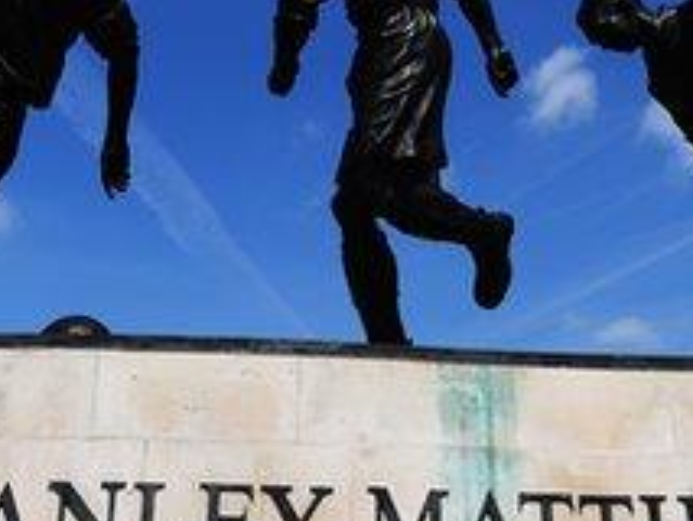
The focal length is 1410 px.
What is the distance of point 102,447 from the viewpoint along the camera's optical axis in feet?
20.4

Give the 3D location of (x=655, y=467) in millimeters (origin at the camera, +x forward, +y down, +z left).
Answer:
(6352, 914, -1376)

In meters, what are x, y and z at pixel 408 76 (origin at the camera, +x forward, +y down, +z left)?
(7.66, -1.00, -0.34)

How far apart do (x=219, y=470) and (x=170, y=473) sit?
21 centimetres

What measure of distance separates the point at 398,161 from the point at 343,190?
39 cm

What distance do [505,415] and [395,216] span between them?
148 centimetres

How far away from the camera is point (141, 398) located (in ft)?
20.8

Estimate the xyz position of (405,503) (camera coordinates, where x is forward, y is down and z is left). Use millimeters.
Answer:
(6181, 1038, -254)

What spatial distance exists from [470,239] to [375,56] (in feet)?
3.85

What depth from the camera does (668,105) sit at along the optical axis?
28.4ft

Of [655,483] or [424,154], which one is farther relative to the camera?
[424,154]

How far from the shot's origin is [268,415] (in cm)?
633

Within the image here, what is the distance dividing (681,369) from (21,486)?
3011 millimetres

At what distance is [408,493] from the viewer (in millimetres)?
6205

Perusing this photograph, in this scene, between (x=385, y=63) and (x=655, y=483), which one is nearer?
(x=655, y=483)

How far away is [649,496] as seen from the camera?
20.6ft

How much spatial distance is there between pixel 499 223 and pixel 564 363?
1133 millimetres

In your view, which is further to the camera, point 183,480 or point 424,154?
point 424,154

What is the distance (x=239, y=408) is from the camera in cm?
634

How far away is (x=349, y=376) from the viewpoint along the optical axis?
6431 mm

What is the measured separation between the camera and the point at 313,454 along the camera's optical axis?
625cm
